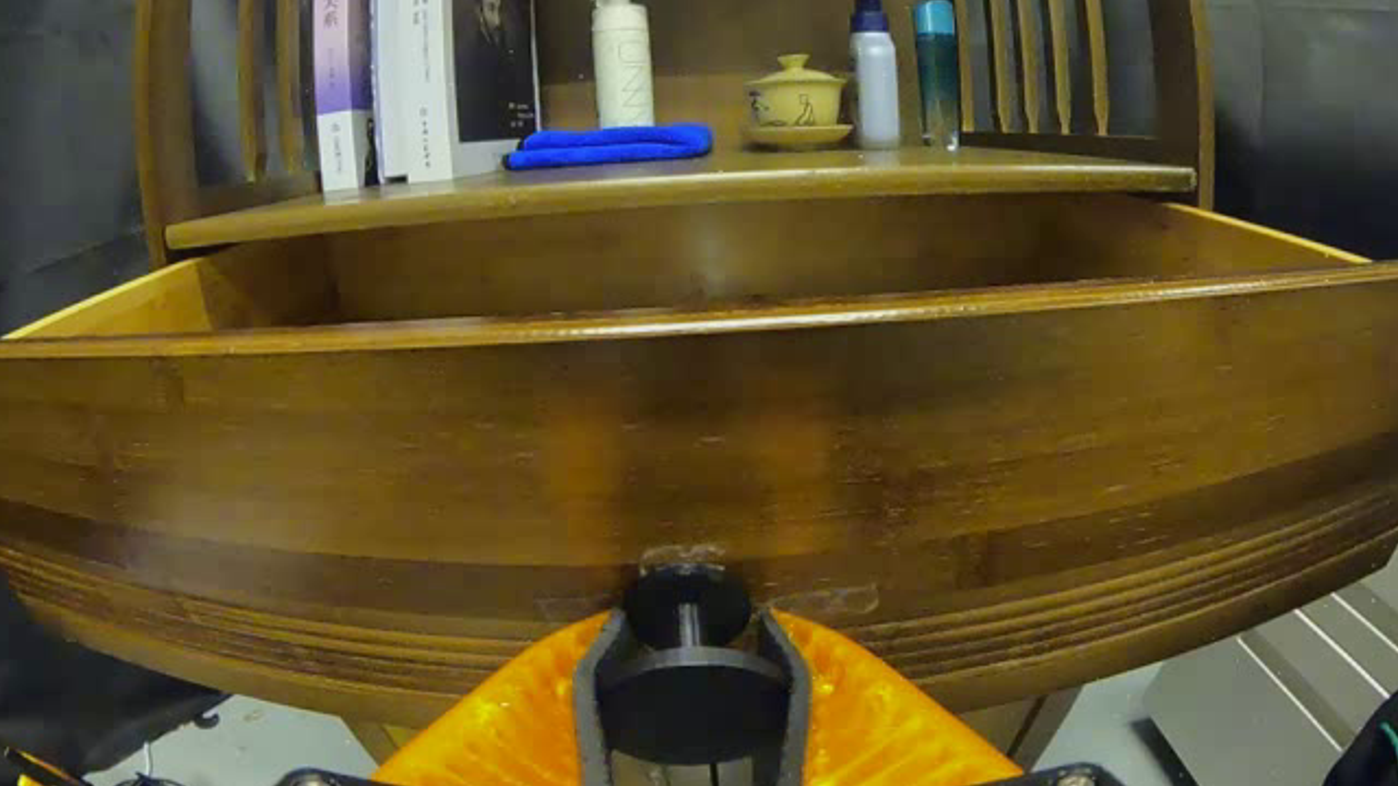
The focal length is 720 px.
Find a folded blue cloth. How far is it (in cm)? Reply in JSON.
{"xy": [608, 145], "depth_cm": 48.1}
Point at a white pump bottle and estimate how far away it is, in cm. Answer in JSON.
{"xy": [623, 42], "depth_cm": 50.2}
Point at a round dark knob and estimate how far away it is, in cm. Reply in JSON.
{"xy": [689, 686], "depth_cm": 10.8}
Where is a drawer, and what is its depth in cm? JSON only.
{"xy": [693, 424], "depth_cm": 13.3}
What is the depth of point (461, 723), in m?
0.09
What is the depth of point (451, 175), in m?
0.43
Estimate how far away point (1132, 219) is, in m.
0.33
